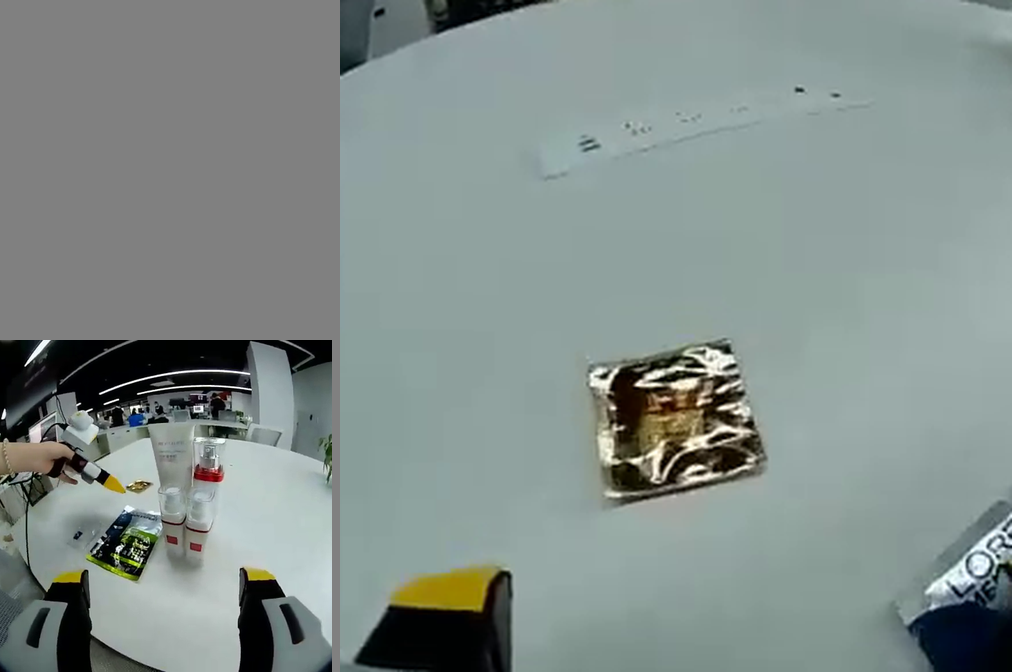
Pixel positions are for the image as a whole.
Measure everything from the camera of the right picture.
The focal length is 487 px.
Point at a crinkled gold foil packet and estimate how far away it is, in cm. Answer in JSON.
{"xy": [674, 419], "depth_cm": 19.6}
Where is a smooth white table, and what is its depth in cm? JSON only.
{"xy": [410, 307], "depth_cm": 22.1}
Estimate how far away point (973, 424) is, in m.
0.205
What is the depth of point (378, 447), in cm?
17.3
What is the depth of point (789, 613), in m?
0.154
